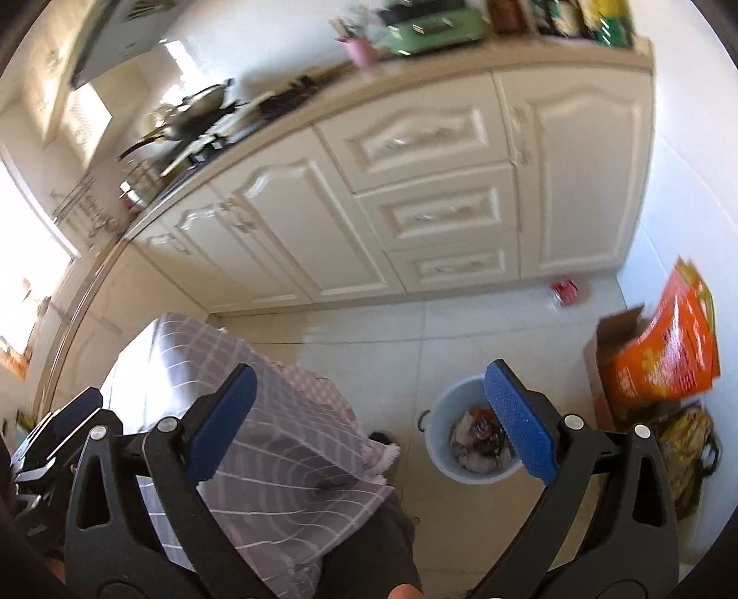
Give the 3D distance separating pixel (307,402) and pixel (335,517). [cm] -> Around 26.6 cm.
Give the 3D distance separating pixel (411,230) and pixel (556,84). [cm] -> Around 54.7 cm.
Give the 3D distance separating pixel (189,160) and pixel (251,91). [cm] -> Around 41.3 cm.
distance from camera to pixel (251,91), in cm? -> Around 97.0 cm.
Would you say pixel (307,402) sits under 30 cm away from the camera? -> No.
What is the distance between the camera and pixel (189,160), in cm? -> Around 90.3 cm.
